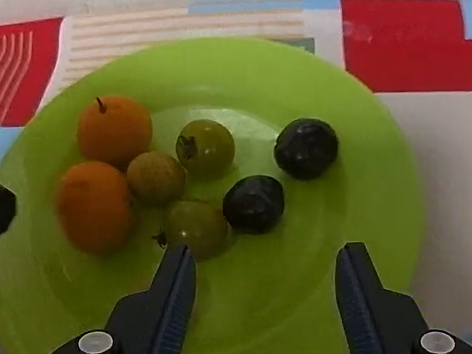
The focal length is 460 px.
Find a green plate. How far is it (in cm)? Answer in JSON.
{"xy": [264, 344], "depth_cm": 16.6}
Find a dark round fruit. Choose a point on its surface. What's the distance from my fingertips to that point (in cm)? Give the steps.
Where the fingertips would meet: pixel (268, 259), depth ~ 12.9 cm
Dark round fruit: pixel (252, 206), depth ~ 19.1 cm
Ahead = object depth - fingertip depth = 19.1 - 12.9 = 6.2 cm
Right of the fingertips ~ -0.7 cm
Down from the fingertips ~ -0.5 cm
Total distance = sqrt(ahead**2 + right**2 + down**2) = sqrt(6.2**2 + (-0.7)**2 + (-0.5)**2) = 6.3 cm
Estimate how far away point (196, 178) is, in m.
0.219
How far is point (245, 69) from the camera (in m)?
0.262
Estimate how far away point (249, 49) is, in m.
0.266
